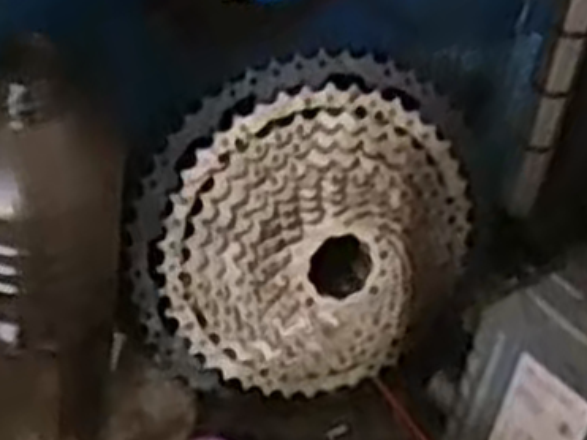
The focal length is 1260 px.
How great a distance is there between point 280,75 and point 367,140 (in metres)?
0.055

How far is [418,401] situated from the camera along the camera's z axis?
2.245 ft

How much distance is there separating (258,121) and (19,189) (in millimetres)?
170

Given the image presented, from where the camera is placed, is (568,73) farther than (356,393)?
No

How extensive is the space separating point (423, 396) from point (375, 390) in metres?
0.027

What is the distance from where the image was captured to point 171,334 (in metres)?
0.635

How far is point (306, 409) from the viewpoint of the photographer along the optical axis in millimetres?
674

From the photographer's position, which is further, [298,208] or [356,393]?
[356,393]

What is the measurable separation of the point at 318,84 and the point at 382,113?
0.037 metres

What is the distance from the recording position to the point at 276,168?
2.013ft

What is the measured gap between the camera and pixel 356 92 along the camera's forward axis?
627mm

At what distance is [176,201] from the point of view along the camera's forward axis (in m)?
0.614

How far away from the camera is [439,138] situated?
0.650 meters

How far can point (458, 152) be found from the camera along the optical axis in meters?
0.656

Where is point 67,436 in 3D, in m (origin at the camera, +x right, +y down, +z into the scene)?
(-0.109, 0.105, 0.603)

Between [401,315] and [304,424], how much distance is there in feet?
0.253

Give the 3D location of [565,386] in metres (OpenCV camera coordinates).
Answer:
(0.120, 0.074, 0.563)

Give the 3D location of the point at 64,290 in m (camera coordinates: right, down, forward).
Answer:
(-0.095, 0.029, 0.516)

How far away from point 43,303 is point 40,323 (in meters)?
0.012

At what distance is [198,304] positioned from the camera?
24.84 inches

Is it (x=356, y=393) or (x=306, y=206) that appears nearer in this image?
(x=306, y=206)
